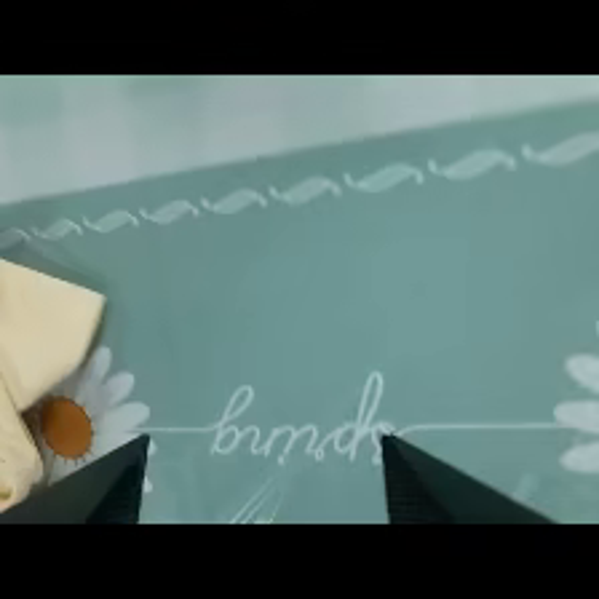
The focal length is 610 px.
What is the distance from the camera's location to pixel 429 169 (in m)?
0.257

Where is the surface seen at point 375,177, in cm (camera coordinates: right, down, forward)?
(5.0, -6.7, 26.6)

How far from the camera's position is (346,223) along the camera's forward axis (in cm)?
27.5

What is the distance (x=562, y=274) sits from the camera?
244 millimetres

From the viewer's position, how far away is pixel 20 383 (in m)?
0.352

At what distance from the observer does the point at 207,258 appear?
30.5 cm

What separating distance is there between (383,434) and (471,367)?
52 mm

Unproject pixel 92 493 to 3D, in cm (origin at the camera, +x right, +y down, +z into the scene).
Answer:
(-4.0, 3.9, 14.7)

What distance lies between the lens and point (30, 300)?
1.102 ft

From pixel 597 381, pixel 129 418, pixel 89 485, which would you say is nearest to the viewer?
pixel 89 485

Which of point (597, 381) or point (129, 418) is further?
point (129, 418)

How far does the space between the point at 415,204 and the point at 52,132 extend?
196 millimetres

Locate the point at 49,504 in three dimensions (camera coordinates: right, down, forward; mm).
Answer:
(-48, 39, 140)

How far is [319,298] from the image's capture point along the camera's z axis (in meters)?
0.286

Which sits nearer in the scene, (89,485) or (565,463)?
(89,485)

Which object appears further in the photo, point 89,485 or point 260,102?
point 260,102

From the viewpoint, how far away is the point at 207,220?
301 mm

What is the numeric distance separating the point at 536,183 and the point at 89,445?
0.897 ft

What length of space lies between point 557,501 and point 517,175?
13.8 centimetres

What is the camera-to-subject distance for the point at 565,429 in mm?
255

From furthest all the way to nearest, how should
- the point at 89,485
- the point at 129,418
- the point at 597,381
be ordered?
1. the point at 129,418
2. the point at 597,381
3. the point at 89,485

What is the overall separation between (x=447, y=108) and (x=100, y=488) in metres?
0.201

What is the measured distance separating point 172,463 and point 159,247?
0.395 feet
